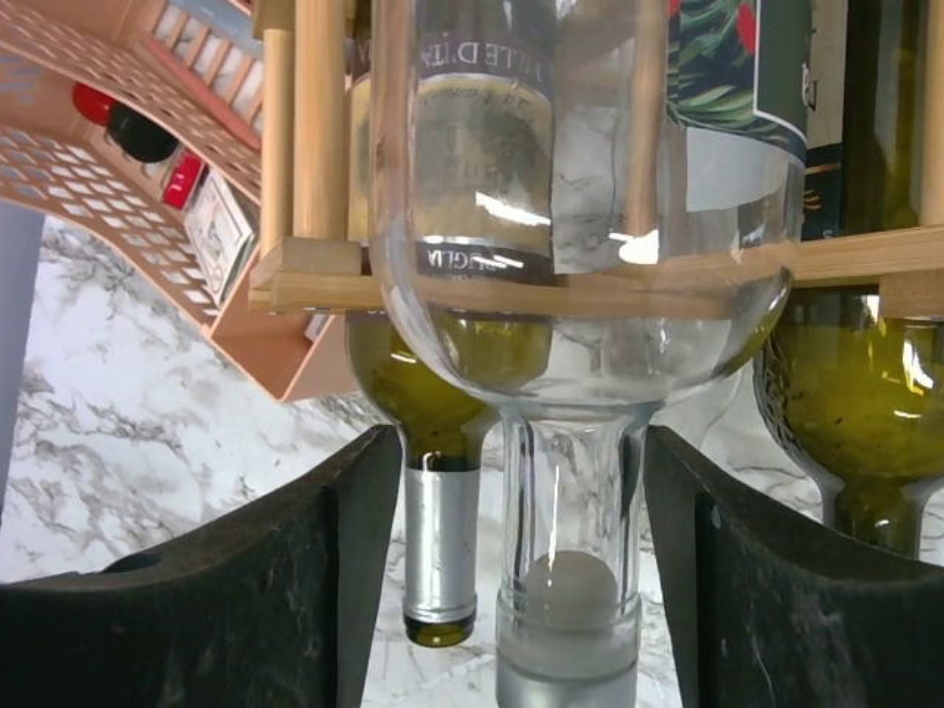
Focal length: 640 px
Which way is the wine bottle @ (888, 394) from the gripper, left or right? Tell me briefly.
Should be right.

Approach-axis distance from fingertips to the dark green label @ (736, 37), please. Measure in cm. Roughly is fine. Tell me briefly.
Something like 4 cm.

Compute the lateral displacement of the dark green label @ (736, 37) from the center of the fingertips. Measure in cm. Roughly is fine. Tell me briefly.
Best guess: 4 cm right.

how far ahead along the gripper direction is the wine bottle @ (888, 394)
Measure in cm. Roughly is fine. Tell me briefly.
About 2 cm along the axis.

